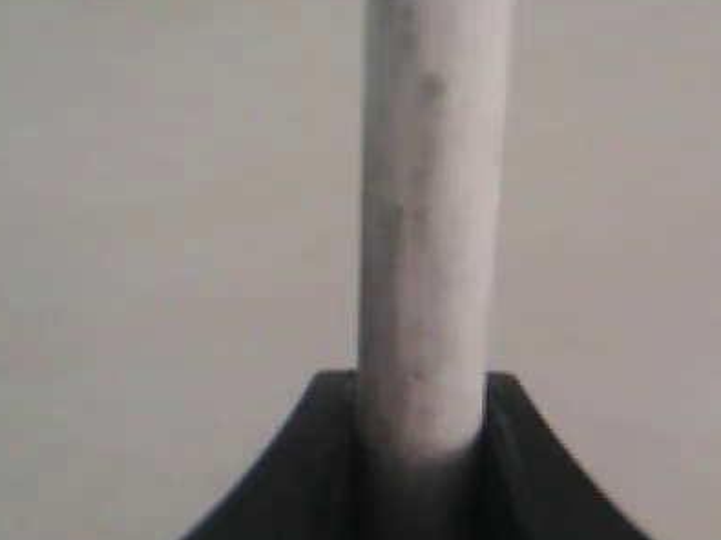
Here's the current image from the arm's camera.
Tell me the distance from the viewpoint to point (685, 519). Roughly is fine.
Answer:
22 cm
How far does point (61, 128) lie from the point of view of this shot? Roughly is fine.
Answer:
25 cm
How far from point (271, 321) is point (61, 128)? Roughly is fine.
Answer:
8 cm
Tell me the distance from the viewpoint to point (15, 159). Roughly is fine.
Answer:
26 cm
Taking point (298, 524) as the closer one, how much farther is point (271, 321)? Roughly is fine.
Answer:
16 cm
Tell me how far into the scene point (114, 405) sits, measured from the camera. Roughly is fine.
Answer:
25 cm
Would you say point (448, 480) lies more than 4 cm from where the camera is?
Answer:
yes
